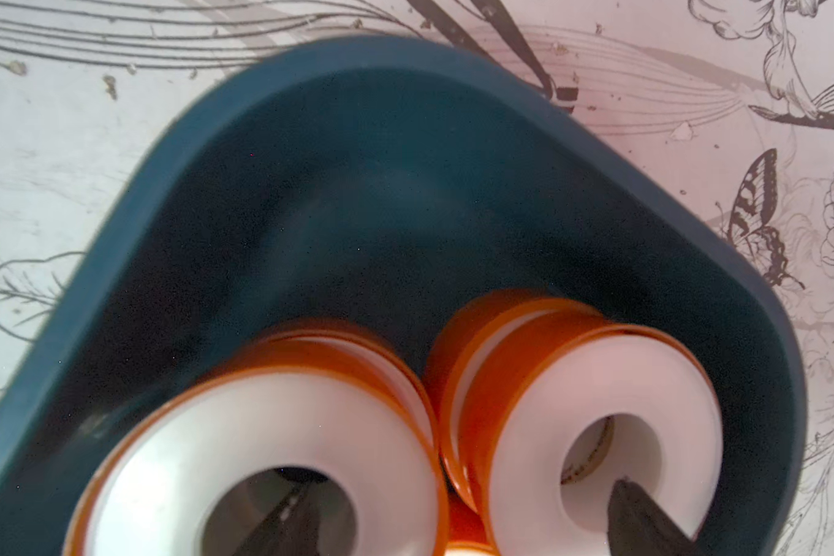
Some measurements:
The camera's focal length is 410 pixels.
I need to center on the roll at (289, 408). Shift left or right?
left
tell me up or down in the wrist image to point at the roll at (289, 408)
up
